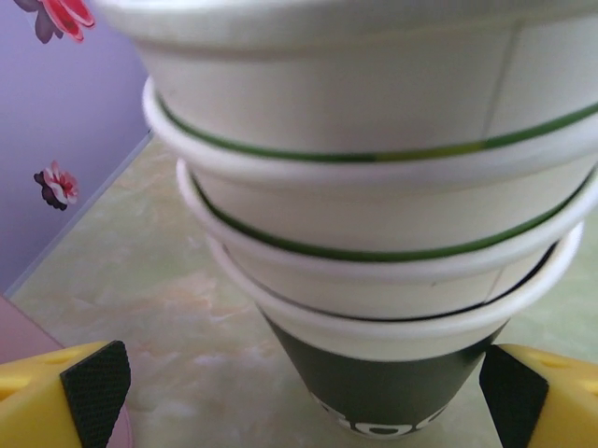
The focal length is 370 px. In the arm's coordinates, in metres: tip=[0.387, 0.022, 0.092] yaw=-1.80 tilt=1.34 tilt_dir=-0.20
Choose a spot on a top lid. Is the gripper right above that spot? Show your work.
Top lid: at (217, 23)
Spot straight below the gripper: (303, 340)
Gap right in the picture ≈ 0.001 m
Gap up in the picture ≈ -0.007 m, ignoring height (the point only appears above the landing spot because of the viewpoint)
Picture right, in the arm's axes = (cos(yaw), sin(yaw)) = (cos(-1.80), sin(-1.80)) = (-0.227, -0.974)
Picture up, in the arm's axes = (-sin(yaw), cos(yaw)) = (0.974, -0.227)
Move = gap right · picture right + gap up · picture up = 0.001 · (-0.227, -0.974) + (-0.007) · (0.974, -0.227) = (-0.007, 0.001) m
Goal = tip + move = (0.387, 0.022) + (-0.007, 0.001) = (0.380, 0.023) m
Length of the move = √((-0.007)² + 0.001²) = 0.007 m
Lined up (within 0.02 m)? 0.007 < 0.02, so yes
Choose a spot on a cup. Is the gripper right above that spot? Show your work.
Cup: at (385, 377)
Spot straight below the gripper: (303, 340)
Gap right in the picture ≈ 0.020 m
Gap up in the picture ≈ -0.011 m
Picture right, in the arm's axes = (cos(yaw), sin(yaw)) = (cos(-1.80), sin(-1.80)) = (-0.227, -0.974)
Picture up, in the arm's axes = (-sin(yaw), cos(yaw)) = (0.974, -0.227)
Move = gap right · picture right + gap up · picture up = 0.020 · (-0.227, -0.974) + (-0.011) · (0.974, -0.227) = (-0.015, -0.017) m
Goal = tip + move = (0.387, 0.022) + (-0.015, -0.017) = (0.372, 0.005) m
Length of the move = √((-0.015)² + (-0.017)²) = 0.023 m
Lined up (within 0.02 m)? 0.023 ≥ 0.02, so no
